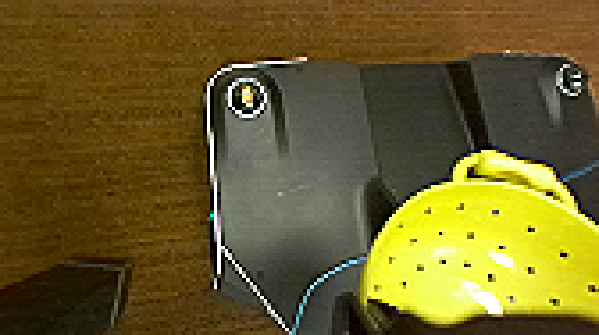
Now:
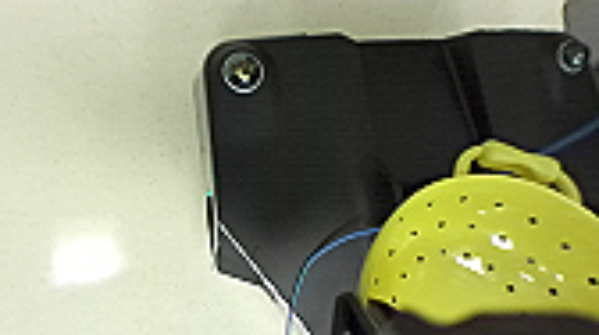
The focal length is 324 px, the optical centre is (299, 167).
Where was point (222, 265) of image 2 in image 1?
[226, 291]
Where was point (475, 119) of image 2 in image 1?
[476, 139]
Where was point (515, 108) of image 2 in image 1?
[515, 131]
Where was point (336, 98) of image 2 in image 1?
[338, 122]
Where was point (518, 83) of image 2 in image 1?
[518, 106]
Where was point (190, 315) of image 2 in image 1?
out of view
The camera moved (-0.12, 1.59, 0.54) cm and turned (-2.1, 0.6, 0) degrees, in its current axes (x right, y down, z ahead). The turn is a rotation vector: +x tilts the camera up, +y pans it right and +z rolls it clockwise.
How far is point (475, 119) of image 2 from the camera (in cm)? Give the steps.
Match in image 1: (476, 139)
Lens distortion: small
Without the rotation = (476, 139) rotated by (2.1, -0.6, 0) degrees = (472, 127)
Shift in y = 127 − 119 = 8 px, too small to triangulate
Depth ≈ 52.1 cm
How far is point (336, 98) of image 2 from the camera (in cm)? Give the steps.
Match in image 1: (338, 122)
Lens distortion: small
Without the rotation = (338, 122) rotated by (2.1, -0.6, 0) degrees = (335, 110)
Shift in y = 110 − 98 = 12 px
Pixels from centre = 110 − 167 = -57 px
Depth = (focal length × move down − pixels from centre × move ahead) ÷ shift = (324 × 1.59 − (-57) × 0.54) ÷ 12 = (515.16 − (-30.78)) ÷ 12 = 545.94 ÷ 12 = 45.5 cm
